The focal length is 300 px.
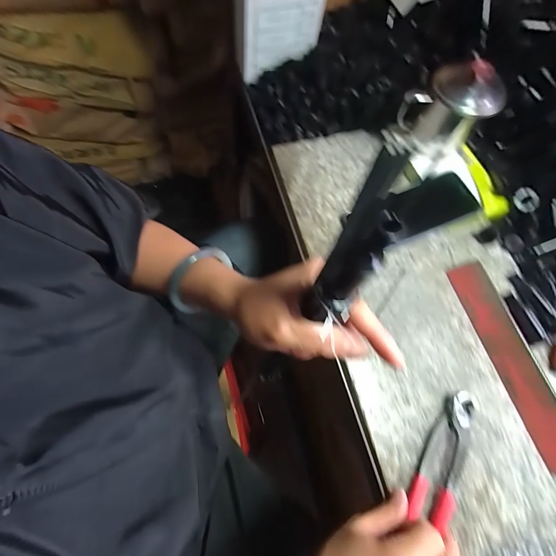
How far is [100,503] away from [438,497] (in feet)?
0.995

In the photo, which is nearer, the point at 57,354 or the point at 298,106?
the point at 57,354

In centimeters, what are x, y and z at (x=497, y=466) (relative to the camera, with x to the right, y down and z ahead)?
(22.1, 19.2, 32.3)

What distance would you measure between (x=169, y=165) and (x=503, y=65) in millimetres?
1126

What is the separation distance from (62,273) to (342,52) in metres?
0.508

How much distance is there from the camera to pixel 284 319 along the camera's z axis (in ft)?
0.641

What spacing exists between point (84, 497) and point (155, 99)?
1.129m

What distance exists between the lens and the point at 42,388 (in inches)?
6.92

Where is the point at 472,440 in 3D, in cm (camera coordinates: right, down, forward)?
(19.8, 16.8, 32.6)

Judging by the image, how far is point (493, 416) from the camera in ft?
1.123

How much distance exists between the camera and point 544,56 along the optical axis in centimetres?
48.8

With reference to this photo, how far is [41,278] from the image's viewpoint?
0.183 m

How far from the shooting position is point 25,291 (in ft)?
0.570

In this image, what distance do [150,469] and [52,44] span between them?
1.078m

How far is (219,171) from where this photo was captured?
4.181 ft

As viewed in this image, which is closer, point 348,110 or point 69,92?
point 348,110

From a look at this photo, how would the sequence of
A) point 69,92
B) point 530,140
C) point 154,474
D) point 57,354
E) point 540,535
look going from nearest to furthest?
point 57,354 → point 154,474 → point 540,535 → point 530,140 → point 69,92

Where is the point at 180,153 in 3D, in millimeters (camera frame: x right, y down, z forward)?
(-421, -525, 1224)

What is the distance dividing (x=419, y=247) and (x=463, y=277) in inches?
2.51

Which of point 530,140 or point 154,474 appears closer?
point 154,474

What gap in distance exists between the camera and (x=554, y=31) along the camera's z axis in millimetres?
460

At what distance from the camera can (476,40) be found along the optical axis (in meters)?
0.468

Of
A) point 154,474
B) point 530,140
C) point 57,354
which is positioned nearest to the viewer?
point 57,354
